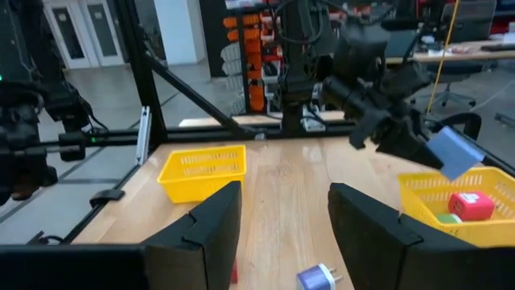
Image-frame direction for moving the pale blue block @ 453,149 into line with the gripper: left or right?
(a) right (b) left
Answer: (b)
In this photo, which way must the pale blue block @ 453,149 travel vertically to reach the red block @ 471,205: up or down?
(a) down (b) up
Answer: (a)
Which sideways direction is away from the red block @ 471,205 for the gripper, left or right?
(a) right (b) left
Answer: (b)
